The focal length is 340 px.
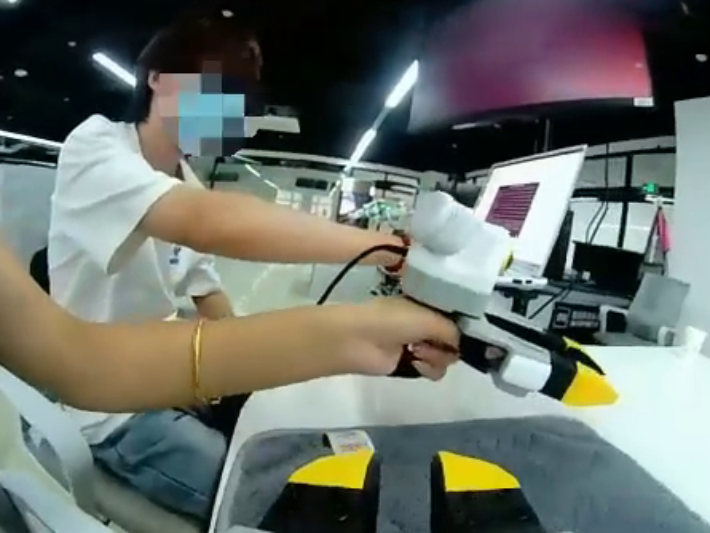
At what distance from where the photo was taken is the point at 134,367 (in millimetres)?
198

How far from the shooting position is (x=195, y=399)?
8.45 inches

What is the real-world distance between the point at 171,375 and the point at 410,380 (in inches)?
10.57

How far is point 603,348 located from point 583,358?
1.681 ft

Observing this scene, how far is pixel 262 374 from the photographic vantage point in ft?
0.71

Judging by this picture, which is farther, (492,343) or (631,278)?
(631,278)

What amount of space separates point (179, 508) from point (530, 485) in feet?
1.47

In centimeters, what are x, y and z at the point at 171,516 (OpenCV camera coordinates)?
(-28.0, 34.2, 32.8)

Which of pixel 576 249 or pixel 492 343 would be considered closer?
pixel 492 343

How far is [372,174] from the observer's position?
5609mm

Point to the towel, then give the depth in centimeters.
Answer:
(632, 524), 12.2 centimeters

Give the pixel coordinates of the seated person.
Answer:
(122, 236)

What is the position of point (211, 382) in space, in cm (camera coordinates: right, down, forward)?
(-10.3, 7.8, 21.0)

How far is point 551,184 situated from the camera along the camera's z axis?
0.51 meters

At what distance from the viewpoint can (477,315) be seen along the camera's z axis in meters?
0.22

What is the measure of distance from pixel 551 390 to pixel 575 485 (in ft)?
0.31

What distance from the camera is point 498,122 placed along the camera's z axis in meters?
0.59

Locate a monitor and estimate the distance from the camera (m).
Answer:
[528,205], 0.559 m

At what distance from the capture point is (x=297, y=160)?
5.58 m

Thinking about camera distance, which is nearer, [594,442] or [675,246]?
[594,442]
